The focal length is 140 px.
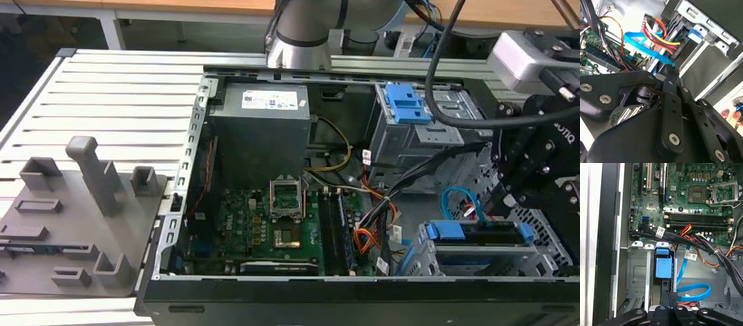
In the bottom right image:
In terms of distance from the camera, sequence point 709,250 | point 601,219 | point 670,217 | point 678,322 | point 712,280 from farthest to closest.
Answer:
point 712,280, point 670,217, point 709,250, point 601,219, point 678,322

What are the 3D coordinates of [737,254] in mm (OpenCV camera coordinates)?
(165, 23, 305)

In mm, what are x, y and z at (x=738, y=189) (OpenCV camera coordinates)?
(174, -123, 314)

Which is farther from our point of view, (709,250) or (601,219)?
(709,250)

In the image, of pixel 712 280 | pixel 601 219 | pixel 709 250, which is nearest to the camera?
pixel 601 219

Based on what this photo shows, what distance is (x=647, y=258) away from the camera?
0.19 metres

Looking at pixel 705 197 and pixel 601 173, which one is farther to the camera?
pixel 705 197

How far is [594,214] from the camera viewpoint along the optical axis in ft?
1.15

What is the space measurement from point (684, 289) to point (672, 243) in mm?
90

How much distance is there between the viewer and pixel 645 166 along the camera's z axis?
1.104ft

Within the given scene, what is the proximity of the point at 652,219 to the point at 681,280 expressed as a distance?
0.16 m

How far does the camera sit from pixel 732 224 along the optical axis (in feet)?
1.04

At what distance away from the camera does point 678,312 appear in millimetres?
106

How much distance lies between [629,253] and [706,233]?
0.610ft

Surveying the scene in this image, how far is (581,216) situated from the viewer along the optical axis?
0.35 meters

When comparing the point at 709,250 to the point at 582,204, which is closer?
the point at 709,250

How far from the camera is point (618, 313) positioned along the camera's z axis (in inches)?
9.87

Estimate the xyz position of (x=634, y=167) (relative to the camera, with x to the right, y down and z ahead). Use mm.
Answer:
(-66, -186, 337)

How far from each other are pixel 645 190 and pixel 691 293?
0.27 m

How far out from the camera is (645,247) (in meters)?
0.19

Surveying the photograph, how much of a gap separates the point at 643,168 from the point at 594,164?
130 mm

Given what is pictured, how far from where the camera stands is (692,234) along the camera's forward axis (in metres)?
0.29

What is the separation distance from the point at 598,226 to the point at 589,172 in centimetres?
26.4
